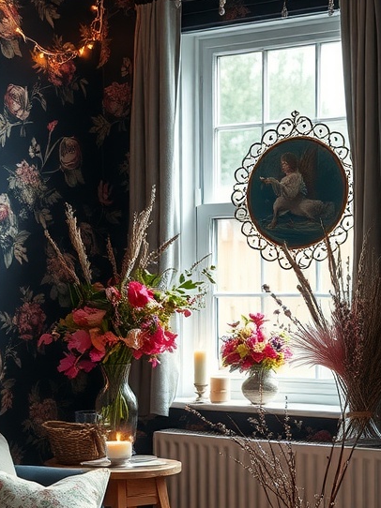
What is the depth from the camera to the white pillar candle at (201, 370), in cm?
465.6
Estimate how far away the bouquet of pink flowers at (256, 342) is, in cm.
435.5
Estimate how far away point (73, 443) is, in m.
4.074
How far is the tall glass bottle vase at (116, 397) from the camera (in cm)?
413.3
